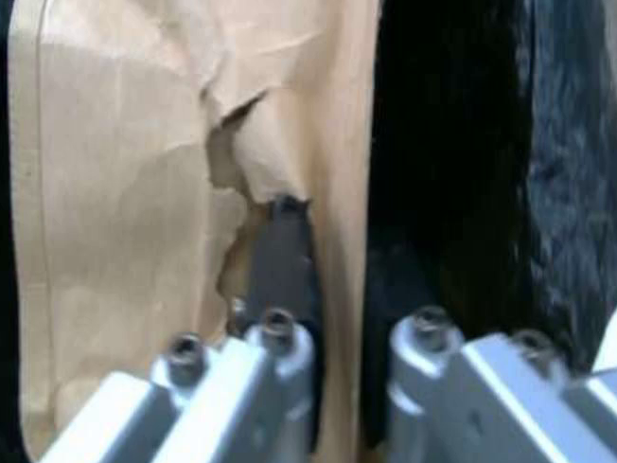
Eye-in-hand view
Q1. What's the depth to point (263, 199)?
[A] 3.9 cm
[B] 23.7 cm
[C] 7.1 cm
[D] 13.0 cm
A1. D

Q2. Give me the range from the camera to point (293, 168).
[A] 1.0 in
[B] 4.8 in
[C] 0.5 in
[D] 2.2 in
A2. B

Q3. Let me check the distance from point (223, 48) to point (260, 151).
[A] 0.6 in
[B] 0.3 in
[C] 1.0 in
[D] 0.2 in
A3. C

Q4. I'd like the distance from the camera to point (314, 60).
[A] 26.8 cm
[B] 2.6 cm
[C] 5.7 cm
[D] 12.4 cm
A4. D

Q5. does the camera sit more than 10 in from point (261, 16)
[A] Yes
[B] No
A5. B

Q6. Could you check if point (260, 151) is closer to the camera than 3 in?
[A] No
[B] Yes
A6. A

